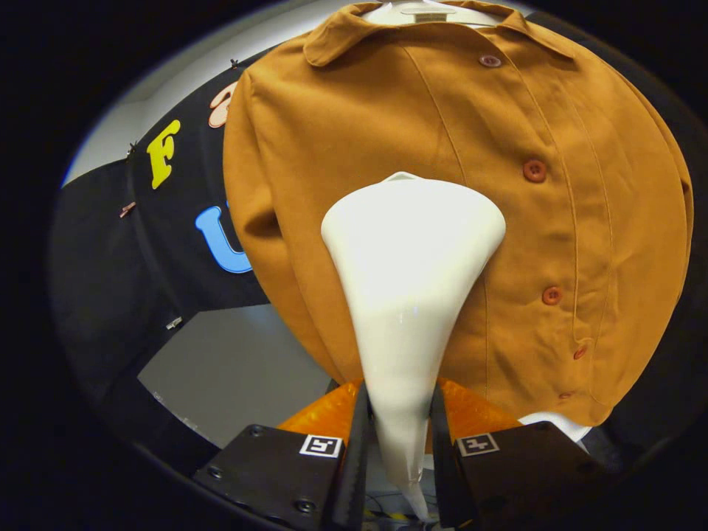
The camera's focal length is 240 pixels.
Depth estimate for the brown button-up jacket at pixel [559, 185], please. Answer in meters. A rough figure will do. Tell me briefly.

The estimated depth of the brown button-up jacket at pixel [559, 185] from the camera is 0.10m.

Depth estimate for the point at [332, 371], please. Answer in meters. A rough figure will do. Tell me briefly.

The estimated depth of the point at [332, 371] from the camera is 0.21m.

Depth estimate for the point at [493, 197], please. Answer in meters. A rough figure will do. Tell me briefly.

The estimated depth of the point at [493, 197] from the camera is 0.12m.

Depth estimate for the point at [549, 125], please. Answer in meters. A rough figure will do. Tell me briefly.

The estimated depth of the point at [549, 125] from the camera is 0.09m.

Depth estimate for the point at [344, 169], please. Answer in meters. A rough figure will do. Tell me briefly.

The estimated depth of the point at [344, 169] from the camera is 0.15m.

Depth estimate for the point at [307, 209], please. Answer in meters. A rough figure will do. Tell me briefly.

The estimated depth of the point at [307, 209] from the camera is 0.16m.

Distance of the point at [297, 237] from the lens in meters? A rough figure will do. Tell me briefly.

From where the picture was taken, the point at [297, 237] is about 0.17m away.

